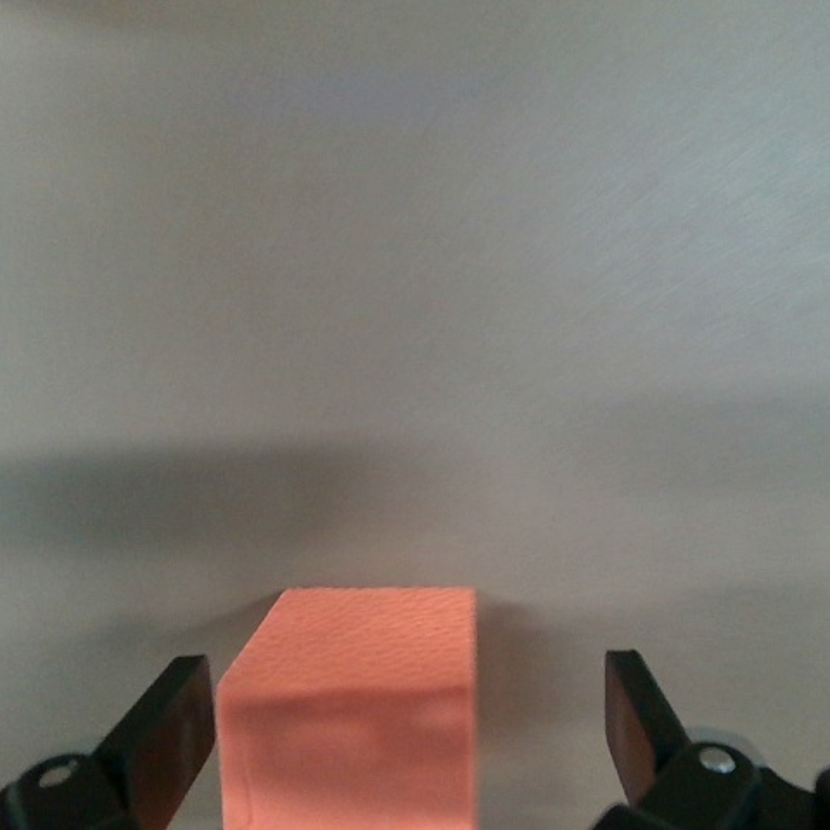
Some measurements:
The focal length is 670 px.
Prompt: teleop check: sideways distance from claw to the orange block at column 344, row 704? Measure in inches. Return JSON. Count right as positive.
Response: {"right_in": -0.5}

